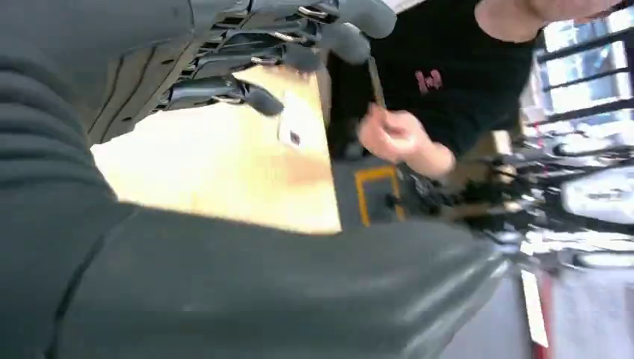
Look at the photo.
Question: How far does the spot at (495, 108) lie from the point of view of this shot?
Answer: 666 millimetres.

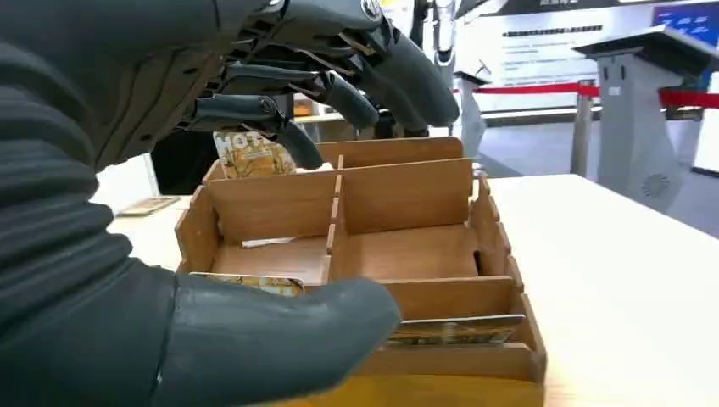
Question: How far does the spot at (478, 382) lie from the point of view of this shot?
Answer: 182 millimetres.

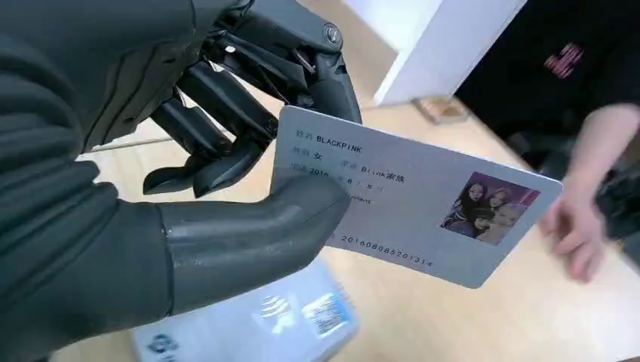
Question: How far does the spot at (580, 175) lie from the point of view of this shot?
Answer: 463 millimetres.

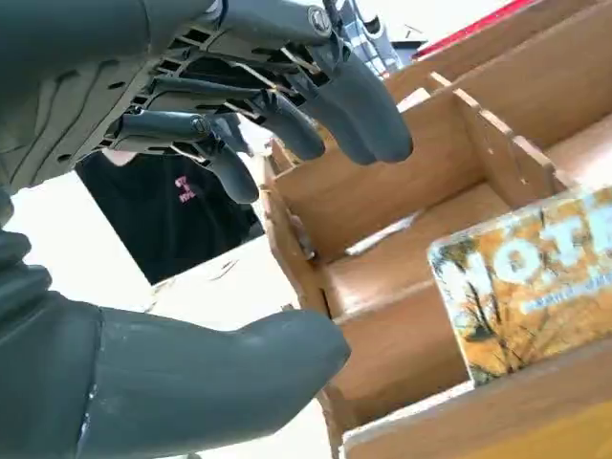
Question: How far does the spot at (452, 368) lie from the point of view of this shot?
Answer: 136 millimetres.

